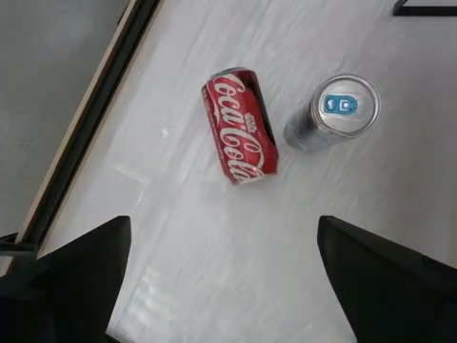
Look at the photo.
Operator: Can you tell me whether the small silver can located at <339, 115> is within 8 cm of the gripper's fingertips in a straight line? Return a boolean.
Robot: False
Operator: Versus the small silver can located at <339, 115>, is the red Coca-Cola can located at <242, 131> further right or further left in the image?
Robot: Left
